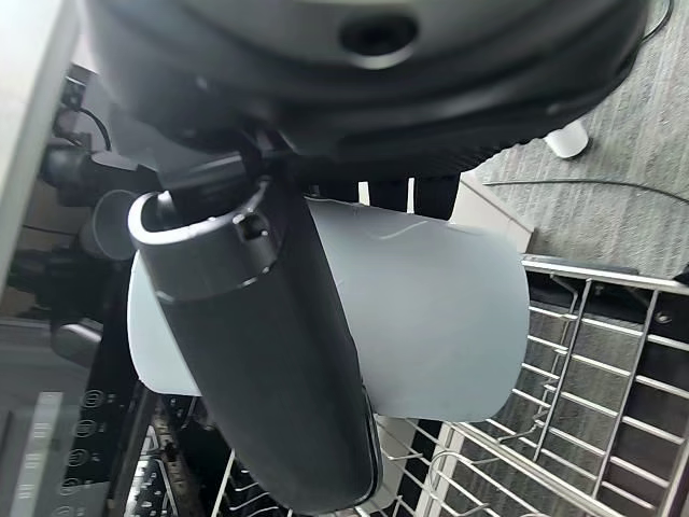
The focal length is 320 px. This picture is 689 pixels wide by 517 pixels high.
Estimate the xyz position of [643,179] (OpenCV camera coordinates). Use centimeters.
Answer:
(50.1, -14.7, 53.8)

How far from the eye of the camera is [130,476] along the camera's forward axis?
262 mm

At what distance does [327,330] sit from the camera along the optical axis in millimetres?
66

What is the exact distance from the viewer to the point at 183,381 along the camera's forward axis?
98 millimetres

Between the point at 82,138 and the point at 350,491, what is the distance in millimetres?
251

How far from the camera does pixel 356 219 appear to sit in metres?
0.098

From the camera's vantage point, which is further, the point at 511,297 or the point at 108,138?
the point at 108,138

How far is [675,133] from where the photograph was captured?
519 mm

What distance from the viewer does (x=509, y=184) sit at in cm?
71.7

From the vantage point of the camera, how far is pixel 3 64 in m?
0.167

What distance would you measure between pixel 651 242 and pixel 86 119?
0.722m

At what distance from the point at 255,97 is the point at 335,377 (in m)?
0.054

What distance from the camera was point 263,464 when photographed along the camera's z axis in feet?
0.239

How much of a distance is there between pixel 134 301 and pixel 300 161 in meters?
0.068

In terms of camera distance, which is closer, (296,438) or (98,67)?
(98,67)

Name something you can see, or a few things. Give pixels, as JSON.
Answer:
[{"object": "cup wall", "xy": [432, 311]}]

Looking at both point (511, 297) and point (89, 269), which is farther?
point (89, 269)

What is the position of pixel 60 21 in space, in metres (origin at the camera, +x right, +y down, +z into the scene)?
(-0.159, -0.139, 0.180)
